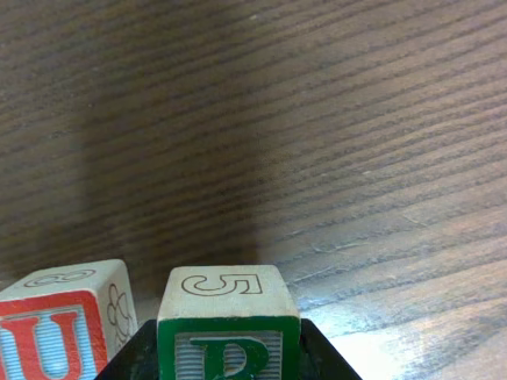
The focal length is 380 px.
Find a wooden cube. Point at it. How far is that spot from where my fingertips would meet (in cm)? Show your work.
Where the fingertips would meet: at (217, 343), depth: about 9.5 cm
Wooden cube: at (230, 323), depth: about 7.5 cm
Forward = object depth - fingertip depth = 7.5 - 9.5 = -2.0 cm
Right of the fingertips: about 0.3 cm
Down from the fingertips: about -1.1 cm
Straight-line distance = sqrt(forward^2 + right^2 + down^2) = sqrt((-2.0)^2 + 0.3^2 + (-1.1)^2) = 2.3 cm
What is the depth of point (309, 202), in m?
0.119
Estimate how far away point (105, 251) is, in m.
0.119
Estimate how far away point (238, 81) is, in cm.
11.4
